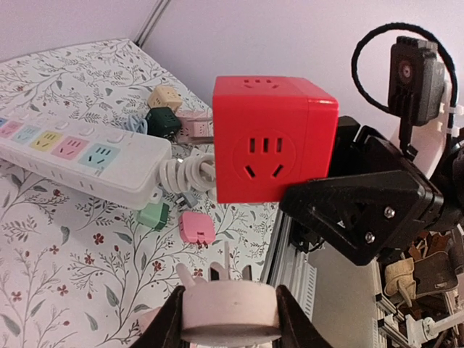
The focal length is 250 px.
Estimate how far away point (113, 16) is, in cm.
55.7
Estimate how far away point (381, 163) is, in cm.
14.9
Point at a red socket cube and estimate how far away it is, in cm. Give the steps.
Pixel: (272, 138)
Edge pixels: (214, 139), (334, 139)
Size in pixels = 334 − 214 = 120 px
Actual size ≈ 5.7 cm
Depth = focal length × actual size / size in pixels = 250 × 5.7 / 120 = 11.9 cm
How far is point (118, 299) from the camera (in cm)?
27.5
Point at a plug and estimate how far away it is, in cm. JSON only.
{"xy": [229, 315], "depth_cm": 6.5}
